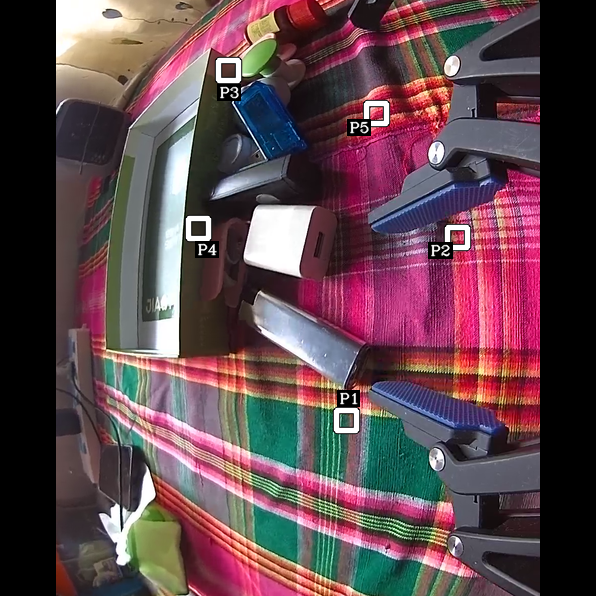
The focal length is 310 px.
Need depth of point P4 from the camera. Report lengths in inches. Depth: 7 inches.
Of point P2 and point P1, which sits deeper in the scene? Point P1 is more distant.
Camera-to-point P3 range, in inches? 8 inches from the camera.
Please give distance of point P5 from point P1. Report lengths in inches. It comes to 6 inches.
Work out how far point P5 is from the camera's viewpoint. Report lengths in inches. It's 5 inches away.
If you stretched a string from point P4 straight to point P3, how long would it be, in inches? The distance is about 6 inches.
